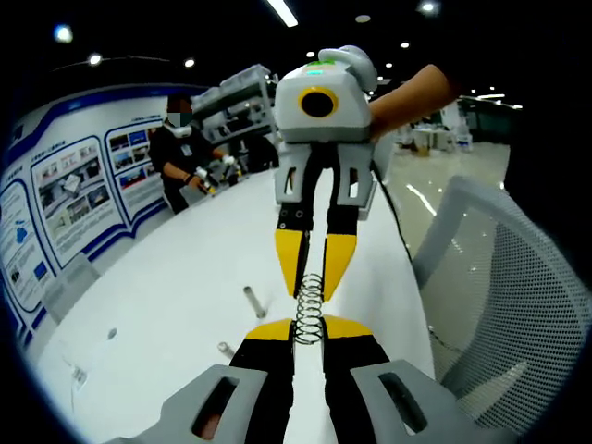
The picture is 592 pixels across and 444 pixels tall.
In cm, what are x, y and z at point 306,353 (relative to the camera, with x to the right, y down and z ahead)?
(0.6, 15.5, 20.2)

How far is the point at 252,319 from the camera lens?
0.269 metres

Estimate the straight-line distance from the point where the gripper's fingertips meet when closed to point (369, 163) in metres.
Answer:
0.124

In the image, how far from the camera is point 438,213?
0.813 feet

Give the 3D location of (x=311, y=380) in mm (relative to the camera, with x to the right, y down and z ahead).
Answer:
(11, 171, 167)

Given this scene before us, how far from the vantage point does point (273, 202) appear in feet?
2.535

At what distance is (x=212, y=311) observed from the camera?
0.296 metres

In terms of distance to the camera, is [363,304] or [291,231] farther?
[363,304]

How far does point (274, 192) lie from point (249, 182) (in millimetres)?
529

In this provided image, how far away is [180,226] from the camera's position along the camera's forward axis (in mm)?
825

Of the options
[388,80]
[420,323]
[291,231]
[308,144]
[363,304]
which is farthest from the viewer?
[388,80]

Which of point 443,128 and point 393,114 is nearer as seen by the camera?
point 393,114

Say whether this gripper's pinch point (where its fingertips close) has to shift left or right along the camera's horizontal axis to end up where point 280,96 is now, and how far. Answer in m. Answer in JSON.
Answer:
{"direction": "left", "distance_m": 0.018}

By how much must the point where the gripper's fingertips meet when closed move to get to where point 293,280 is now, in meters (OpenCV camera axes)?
(-0.009, -0.022, 0.014)

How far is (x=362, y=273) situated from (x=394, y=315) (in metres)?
0.101

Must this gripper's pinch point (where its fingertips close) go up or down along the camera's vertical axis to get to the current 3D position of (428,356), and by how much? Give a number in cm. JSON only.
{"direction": "down", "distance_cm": 8.8}

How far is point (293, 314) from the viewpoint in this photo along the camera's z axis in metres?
0.264

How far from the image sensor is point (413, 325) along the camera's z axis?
19.5 centimetres

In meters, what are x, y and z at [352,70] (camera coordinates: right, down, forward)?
(0.038, -0.116, 0.109)

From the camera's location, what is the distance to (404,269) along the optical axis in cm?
28.6

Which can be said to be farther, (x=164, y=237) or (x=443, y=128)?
(x=443, y=128)

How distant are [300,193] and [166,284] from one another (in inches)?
18.05

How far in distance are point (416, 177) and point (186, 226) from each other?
10.749ft

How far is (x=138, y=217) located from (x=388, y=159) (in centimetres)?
243.3

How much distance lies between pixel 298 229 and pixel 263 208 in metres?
0.609

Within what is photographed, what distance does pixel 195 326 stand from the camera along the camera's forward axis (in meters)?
0.265

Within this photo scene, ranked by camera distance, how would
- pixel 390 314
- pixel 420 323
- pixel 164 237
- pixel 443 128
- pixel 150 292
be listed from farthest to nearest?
pixel 443 128 > pixel 164 237 > pixel 150 292 > pixel 390 314 > pixel 420 323
